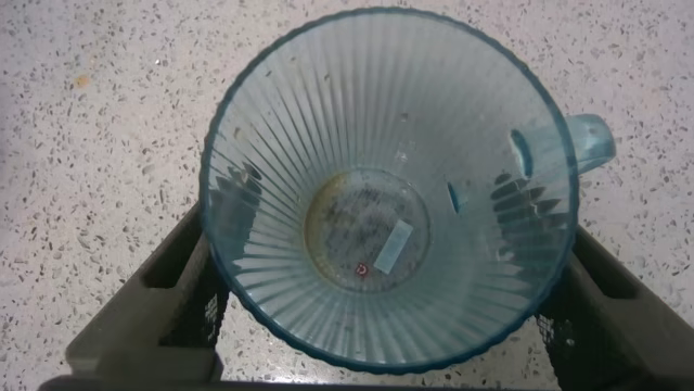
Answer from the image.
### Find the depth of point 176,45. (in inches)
Looks like 8.3 in.

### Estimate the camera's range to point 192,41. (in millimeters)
Roughly 211 mm.

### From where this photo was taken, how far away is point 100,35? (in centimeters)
21.3 cm or so.

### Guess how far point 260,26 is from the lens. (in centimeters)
Estimated at 21.2 cm.

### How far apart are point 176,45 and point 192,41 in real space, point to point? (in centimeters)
About 1.0 cm, straight-line.

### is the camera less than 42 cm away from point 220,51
yep

